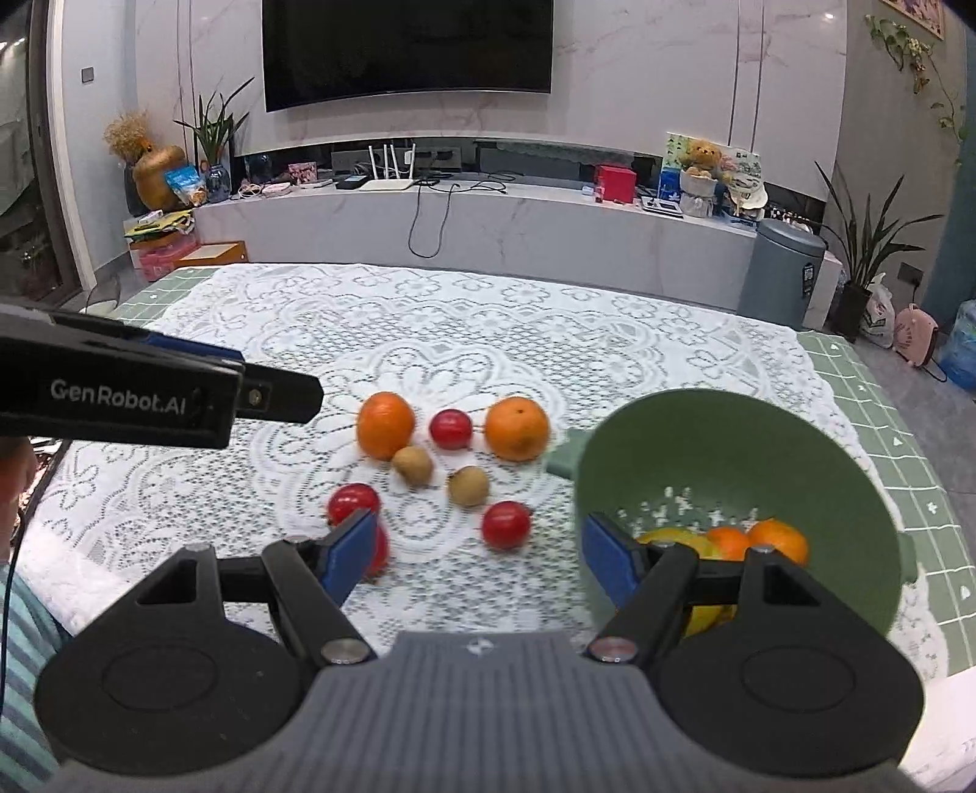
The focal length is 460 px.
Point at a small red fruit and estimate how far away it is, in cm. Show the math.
Location: (452, 427)
Edges: (429, 429), (473, 429)
Size in the image = 473 - 429 = 44 px
Physical size: about 3.2 cm
Distance from the camera = focal length * physical size / size in the image = 460 * 3.2 / 44 = 33.5 cm
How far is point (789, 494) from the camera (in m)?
0.255
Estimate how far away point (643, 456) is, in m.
0.271
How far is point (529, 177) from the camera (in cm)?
165.4
